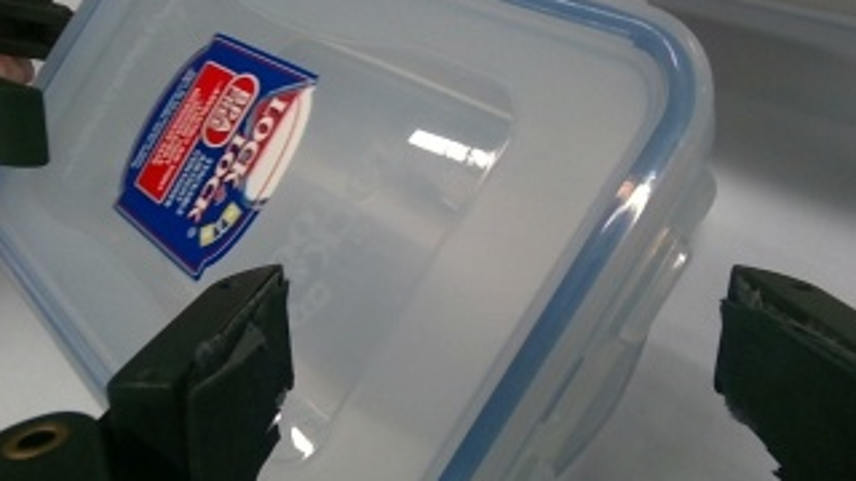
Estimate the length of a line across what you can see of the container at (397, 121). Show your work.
Real size ≈ 19.0 cm
Edges: (46, 70), (618, 391)
Size in pixels = √((618 - 46)² + (391 - 70)²) = 656 px
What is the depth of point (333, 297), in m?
0.109
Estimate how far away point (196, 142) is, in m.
0.136
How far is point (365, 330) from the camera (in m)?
0.105
